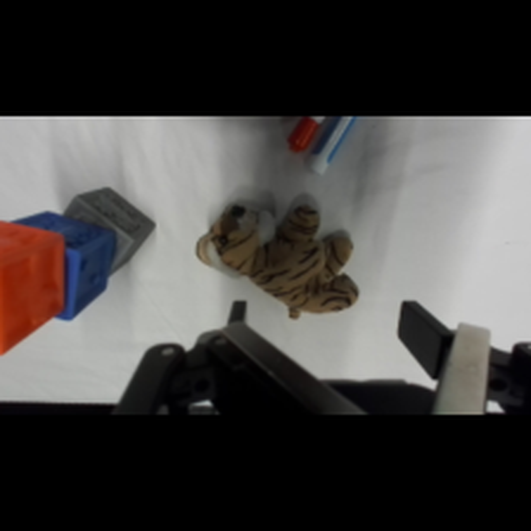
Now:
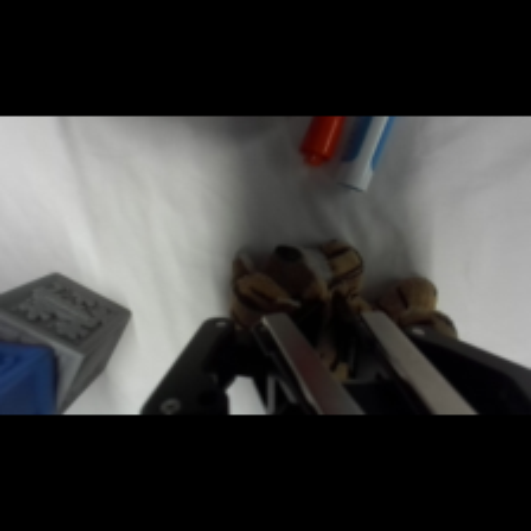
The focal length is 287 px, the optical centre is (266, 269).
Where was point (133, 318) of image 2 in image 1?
[157, 229]
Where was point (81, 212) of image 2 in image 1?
[135, 149]
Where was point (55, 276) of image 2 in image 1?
[108, 189]
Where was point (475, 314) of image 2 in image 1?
[375, 266]
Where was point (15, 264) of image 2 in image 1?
[80, 175]
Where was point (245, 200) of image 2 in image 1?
[247, 164]
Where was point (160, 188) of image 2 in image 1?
[192, 144]
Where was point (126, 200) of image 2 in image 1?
[168, 147]
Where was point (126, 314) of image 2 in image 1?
[152, 225]
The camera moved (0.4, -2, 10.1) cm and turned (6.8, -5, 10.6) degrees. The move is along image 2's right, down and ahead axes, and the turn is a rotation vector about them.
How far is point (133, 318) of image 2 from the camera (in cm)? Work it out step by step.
Match in image 1: (157, 229)
Lens distortion: small
Without the rotation = (157, 229) rotated by (-6.8, 5, -10.6) degrees = (183, 281)
Parallax in x = 183 - 133 = 50 px
Pixels from centre = 183 - 266 = -83 px
Depth = (focal length * move right - pixels from centre * move ahead) / parallax = (287 * 0.4 - (-83) * 10.1) / 50 = (114.8 - (-838.3)) / 50 = 953.1 / 50 = 19.1 cm
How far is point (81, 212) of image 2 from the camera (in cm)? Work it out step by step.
Match in image 1: (135, 149)
Lens distortion: small
Without the rotation = (135, 149) rotated by (-6.8, 5, -10.6) degrees = (153, 212)
Parallax in x = 153 - 81 = 72 px
Pixels from centre = 153 - 266 = -113 px
Depth = (focal length * move right - pixels from centre * move ahead) / parallax = (287 * 0.4 - (-113) * 10.1) / 72 = (114.8 - (-1141.3)) / 72 = 1256.1 / 72 = 17.4 cm
